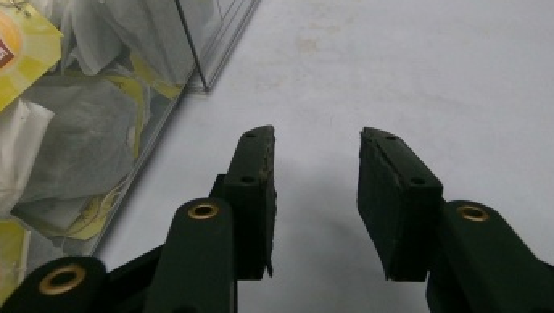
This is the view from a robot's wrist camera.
the box wall @ (190,41) z-depth (mm):
137
nearest to cam (the spot at (134,217)|the spot at (23,128)):
spot at (23,128)
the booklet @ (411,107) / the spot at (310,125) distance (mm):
not in view
